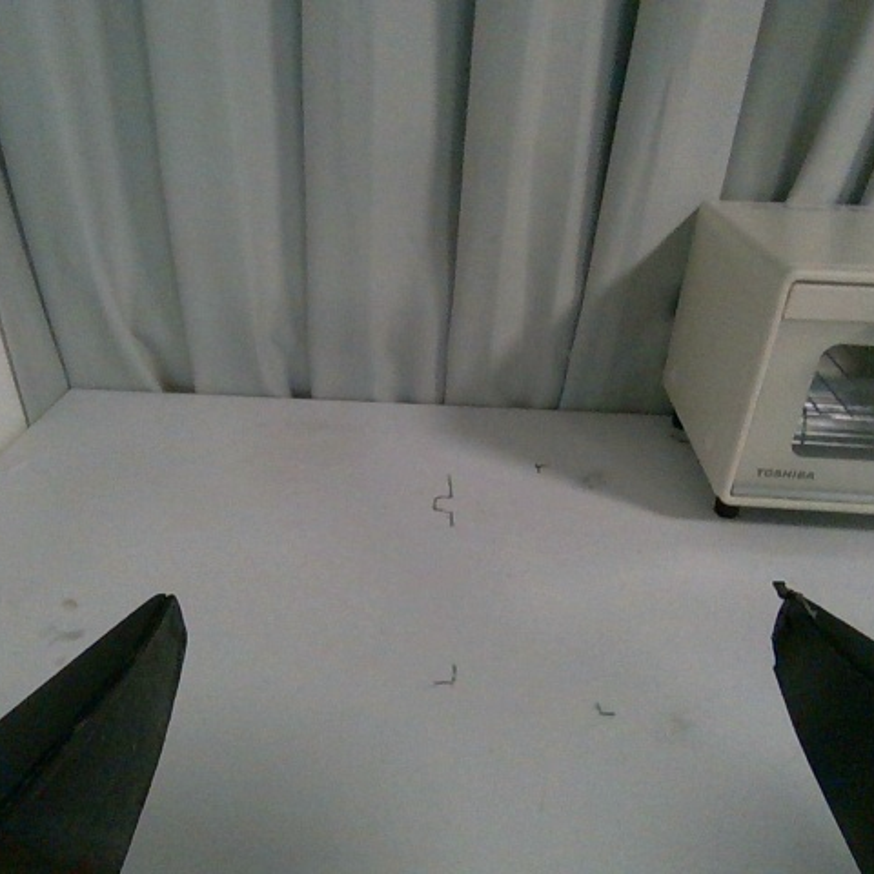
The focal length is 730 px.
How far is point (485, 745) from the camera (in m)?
0.383
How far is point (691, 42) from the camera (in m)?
0.506
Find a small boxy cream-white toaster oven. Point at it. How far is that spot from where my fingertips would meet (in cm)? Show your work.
Where the fingertips would meet: pixel (461, 600), depth ≈ 10.2 cm
Small boxy cream-white toaster oven: pixel (833, 292), depth ≈ 43.5 cm
Ahead = object depth − fingertip depth = 43.5 − 10.2 = 33.3 cm
Right of the fingertips ≈ 25.3 cm
Down from the fingertips ≈ -11.5 cm
Distance = √(ahead² + right² + down²) = √(33.3² + 25.3² + (-11.5)²) = 43.4 cm
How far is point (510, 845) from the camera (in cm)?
33.6
